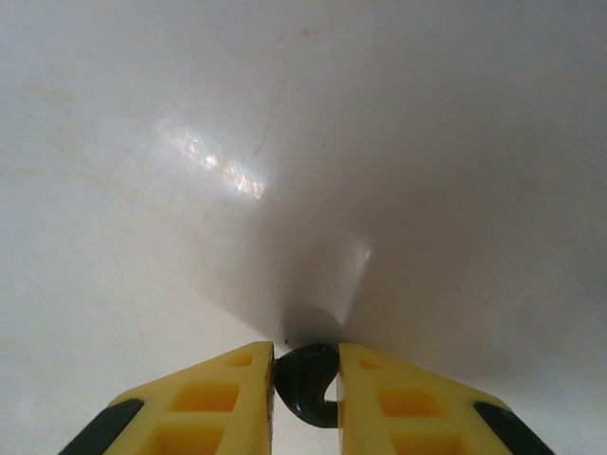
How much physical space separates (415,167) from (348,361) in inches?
1.68

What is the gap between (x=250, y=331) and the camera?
95 mm

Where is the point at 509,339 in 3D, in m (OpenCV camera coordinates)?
(0.043, 0.023, 0.077)

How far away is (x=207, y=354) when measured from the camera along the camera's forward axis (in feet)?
0.34

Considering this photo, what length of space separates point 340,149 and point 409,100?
0.01 m

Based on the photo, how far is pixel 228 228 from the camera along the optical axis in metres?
0.08

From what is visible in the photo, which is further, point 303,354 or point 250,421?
point 303,354

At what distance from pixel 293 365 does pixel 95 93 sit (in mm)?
71

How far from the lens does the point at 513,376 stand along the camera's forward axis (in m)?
0.08

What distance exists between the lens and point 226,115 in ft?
0.21

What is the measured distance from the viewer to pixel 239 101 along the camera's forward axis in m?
0.06

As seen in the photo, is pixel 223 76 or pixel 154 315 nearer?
pixel 223 76

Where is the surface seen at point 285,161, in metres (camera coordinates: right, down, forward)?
(-0.003, -0.012, 0.068)

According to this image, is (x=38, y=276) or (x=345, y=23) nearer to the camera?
(x=345, y=23)

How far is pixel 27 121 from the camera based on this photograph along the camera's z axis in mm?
77

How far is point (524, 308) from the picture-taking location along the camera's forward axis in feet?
0.24

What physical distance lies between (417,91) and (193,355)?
0.300ft

